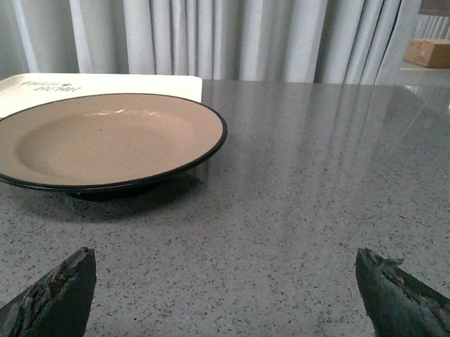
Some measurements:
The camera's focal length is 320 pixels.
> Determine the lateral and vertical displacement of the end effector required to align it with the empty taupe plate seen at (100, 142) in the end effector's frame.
left by 108 millimetres; down by 63 millimetres
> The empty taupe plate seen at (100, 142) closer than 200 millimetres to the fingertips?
no
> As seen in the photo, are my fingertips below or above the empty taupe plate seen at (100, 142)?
below
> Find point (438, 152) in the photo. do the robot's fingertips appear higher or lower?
lower
